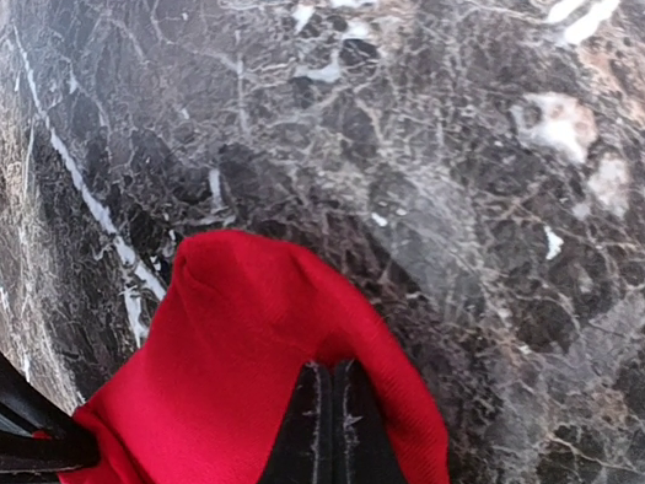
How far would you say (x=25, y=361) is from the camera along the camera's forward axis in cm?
18.6

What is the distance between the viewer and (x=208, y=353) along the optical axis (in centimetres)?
10.7

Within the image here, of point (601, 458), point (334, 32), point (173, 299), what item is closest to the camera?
point (601, 458)

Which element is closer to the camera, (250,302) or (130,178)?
(250,302)

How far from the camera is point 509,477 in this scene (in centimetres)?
7.7

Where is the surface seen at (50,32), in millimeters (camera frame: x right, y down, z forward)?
(-129, -99, 154)

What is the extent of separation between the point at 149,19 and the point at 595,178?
5.32 inches

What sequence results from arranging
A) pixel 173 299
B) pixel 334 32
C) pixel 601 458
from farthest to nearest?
1. pixel 173 299
2. pixel 334 32
3. pixel 601 458

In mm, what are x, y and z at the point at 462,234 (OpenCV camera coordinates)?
(27, -2, 79)

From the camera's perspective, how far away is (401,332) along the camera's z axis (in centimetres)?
8.7

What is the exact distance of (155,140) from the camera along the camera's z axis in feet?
0.387

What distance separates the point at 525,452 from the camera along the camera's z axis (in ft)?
0.246

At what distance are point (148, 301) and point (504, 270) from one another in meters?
0.103

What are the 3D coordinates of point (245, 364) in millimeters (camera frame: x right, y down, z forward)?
(-20, 31, 102)

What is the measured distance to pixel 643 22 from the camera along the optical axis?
2.26 inches

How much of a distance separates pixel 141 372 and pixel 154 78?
9.3 cm

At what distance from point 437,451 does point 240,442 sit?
5.4cm

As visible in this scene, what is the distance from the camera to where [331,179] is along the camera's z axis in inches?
3.60

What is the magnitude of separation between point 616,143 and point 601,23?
0.024 metres

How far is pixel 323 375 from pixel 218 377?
4.3 cm

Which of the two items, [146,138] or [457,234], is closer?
[457,234]

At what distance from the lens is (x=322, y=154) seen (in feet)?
0.302

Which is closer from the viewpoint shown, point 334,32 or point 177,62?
point 334,32
